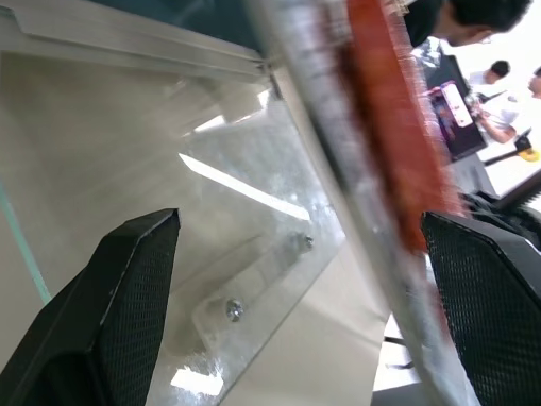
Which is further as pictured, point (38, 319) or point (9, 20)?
point (9, 20)

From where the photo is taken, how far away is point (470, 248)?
8.2cm

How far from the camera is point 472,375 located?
78 mm

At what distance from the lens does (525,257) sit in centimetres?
7.2

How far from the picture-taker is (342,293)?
0.300m

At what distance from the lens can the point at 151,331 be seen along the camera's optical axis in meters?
0.081

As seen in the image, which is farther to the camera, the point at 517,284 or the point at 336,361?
the point at 336,361

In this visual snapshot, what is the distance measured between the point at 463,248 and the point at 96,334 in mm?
69

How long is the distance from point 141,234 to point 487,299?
0.064 metres

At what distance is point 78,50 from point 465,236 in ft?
0.544

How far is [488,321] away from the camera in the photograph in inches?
2.95

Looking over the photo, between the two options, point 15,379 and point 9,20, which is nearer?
point 15,379

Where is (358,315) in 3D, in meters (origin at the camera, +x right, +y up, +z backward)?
(0.064, -0.082, -0.308)

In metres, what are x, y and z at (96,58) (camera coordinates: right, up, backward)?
(-0.077, 0.063, -0.181)

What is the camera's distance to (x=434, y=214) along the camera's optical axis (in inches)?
3.86

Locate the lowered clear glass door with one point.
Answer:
(249, 272)

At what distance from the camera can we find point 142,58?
0.683 ft
